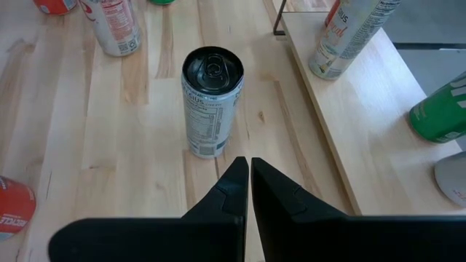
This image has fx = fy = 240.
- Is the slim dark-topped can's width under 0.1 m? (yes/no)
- yes
